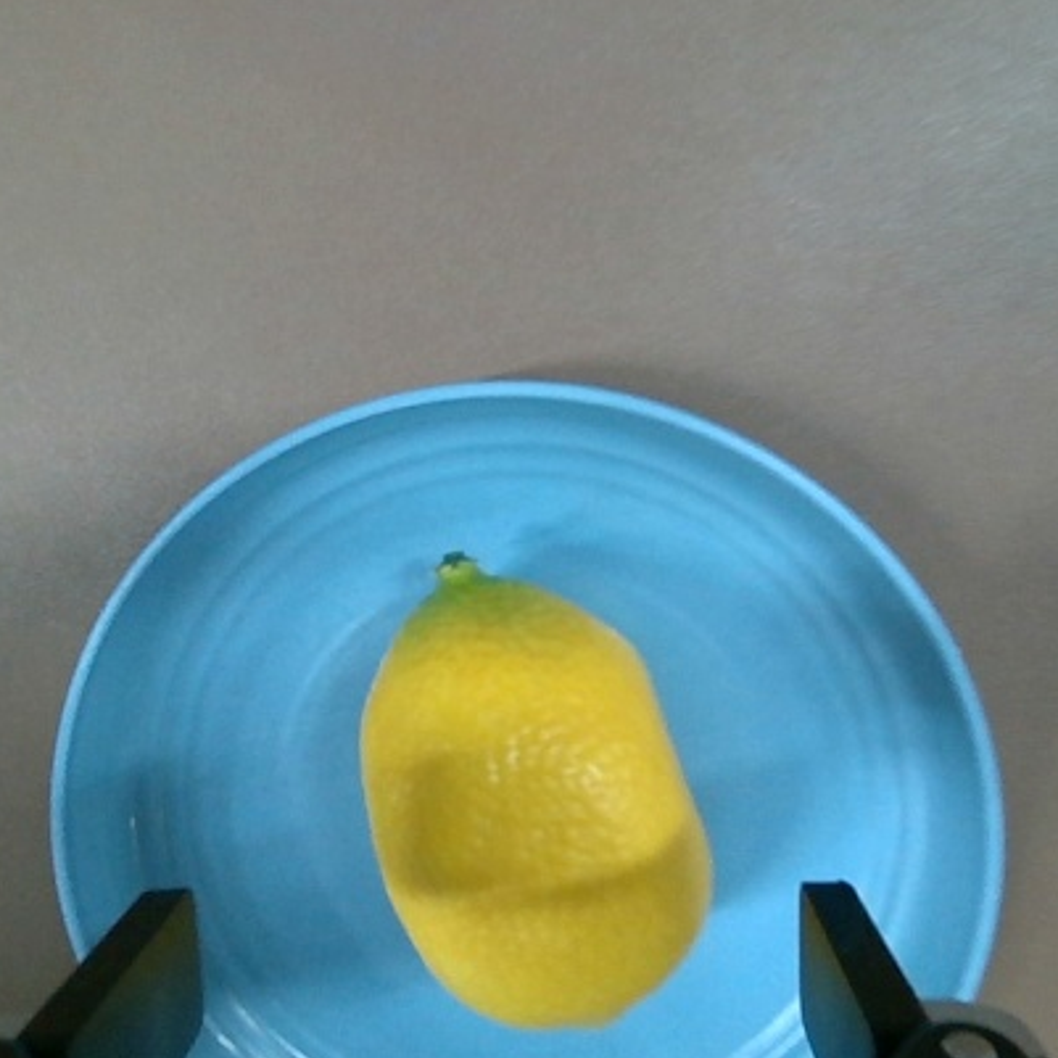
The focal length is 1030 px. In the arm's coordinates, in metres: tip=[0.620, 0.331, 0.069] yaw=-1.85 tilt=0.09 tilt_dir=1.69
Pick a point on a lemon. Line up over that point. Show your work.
Lemon: pixel (542, 845)
Spot straight below the gripper: (501, 897)
Gap right in the picture ≈ 0.007 m
Gap up in the picture ≈ 0.009 m
Picture right, in the arm's axes = (cos(yaw), sin(yaw)) = (cos(-1.85), sin(-1.85)) = (-0.276, -0.961)
Picture up, in the arm's axes = (-sin(yaw), cos(yaw)) = (0.961, -0.276)
Move = gap right · picture right + gap up · picture up = 0.007 · (-0.276, -0.961) + 0.009 · (0.961, -0.276) = (0.007, -0.009) m
Target = tip + move = (0.620, 0.331) + (0.007, -0.009) = (0.627, 0.322) m
Length of the move = √(0.007² + (-0.009)²) = 0.011 m
Lined up to begin with (within 0.02 m)? 0.011 < 0.02, so yes
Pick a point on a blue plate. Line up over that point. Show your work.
Blue plate: pixel (806, 666)
Spot straight below the gripper: (501, 897)
Gap right in the picture ≈ 0.056 m
Gap up in the picture ≈ 0.023 m
Picture right, in the arm's axes = (cos(yaw), sin(yaw)) = (cos(-1.85), sin(-1.85)) = (-0.276, -0.961)
Picture up, in the arm's axes = (-sin(yaw), cos(yaw)) = (0.961, -0.276)
Move = gap right · picture right + gap up · picture up = 0.056 · (-0.276, -0.961) + 0.023 · (0.961, -0.276) = (0.007, -0.060) m
Target = tip + move = (0.620, 0.331) + (0.007, -0.060) = (0.627, 0.271) m
Length of the move = √(0.007² + (-0.060)²) = 0.060 m
Lined up to begin with (within 0.02 m)? 0.060 ≥ 0.02, so no
